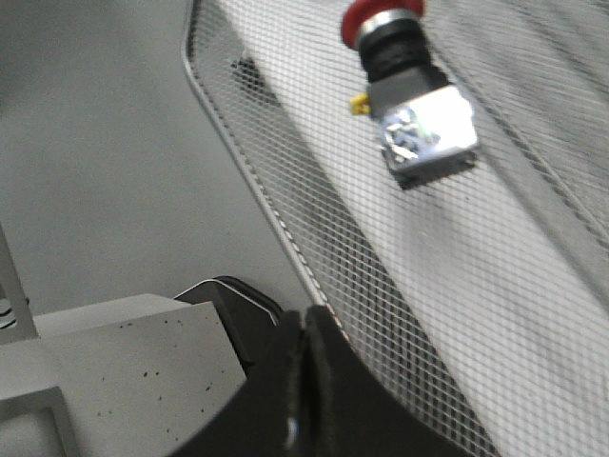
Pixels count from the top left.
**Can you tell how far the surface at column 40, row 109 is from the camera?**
I'd estimate 1471 millimeters.

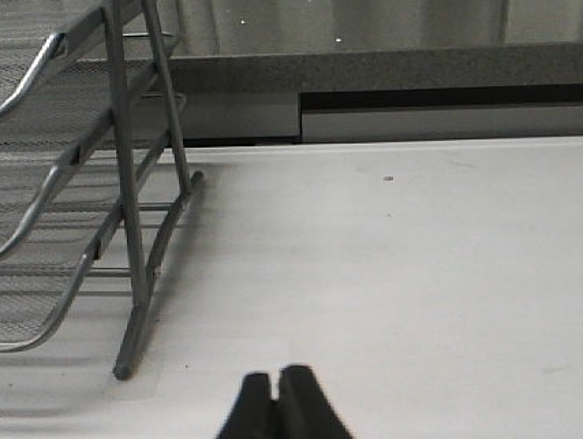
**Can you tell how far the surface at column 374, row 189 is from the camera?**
I'd estimate 597 millimeters.

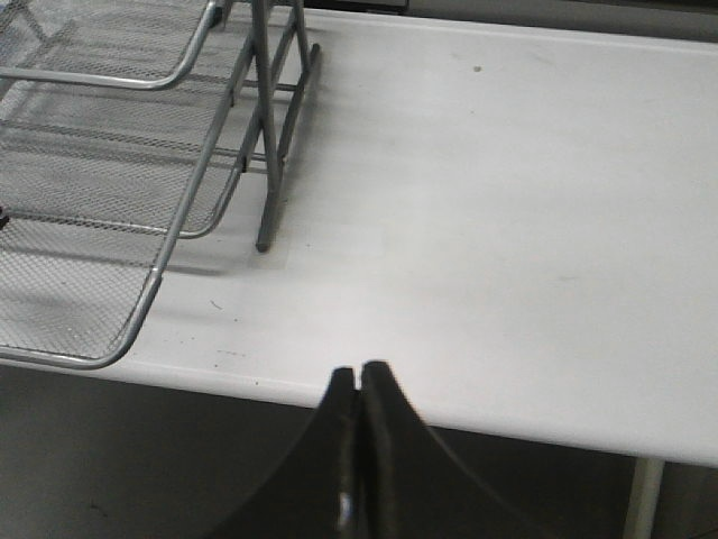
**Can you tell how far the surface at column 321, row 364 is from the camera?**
I'd estimate 390 millimeters.

